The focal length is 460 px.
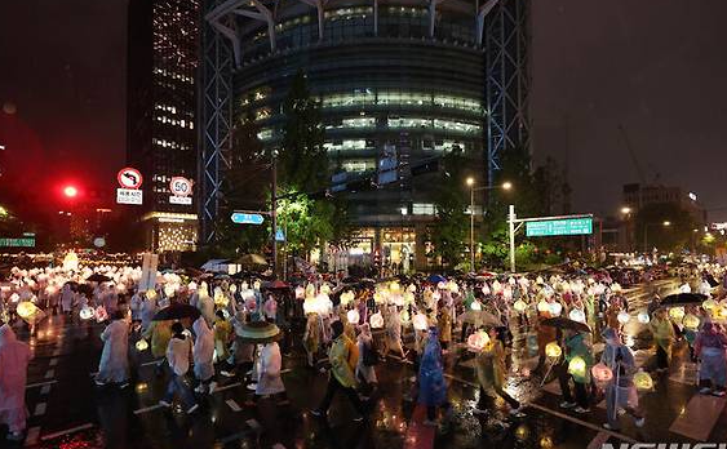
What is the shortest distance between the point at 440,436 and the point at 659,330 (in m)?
6.98

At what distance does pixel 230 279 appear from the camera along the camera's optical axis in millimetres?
20286

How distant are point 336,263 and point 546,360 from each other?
2968 cm

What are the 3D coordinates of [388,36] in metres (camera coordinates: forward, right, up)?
(57.00, 3.00, 23.36)

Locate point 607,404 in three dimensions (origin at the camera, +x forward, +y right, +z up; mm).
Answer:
(7724, 4058, -3001)

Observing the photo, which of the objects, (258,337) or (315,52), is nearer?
(258,337)

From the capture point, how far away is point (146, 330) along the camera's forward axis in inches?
482

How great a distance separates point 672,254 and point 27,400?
255 feet

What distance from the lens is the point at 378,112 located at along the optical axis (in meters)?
55.0

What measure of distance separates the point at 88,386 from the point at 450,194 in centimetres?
2843

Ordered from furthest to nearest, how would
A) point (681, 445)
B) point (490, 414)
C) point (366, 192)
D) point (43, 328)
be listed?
point (366, 192)
point (43, 328)
point (490, 414)
point (681, 445)

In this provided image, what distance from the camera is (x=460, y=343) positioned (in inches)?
570

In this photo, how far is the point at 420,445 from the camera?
7156 millimetres

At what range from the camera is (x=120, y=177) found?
27.2 m

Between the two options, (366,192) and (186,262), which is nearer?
(186,262)

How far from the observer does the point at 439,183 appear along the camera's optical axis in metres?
37.3

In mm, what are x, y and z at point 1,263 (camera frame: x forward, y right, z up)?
(38888, -31554, -3433)

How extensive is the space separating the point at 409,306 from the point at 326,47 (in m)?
48.1

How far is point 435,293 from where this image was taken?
661 inches

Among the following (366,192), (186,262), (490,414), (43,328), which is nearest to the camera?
(490,414)

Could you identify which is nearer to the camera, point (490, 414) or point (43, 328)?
point (490, 414)

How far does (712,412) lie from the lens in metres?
8.61

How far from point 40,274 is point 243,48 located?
5044cm
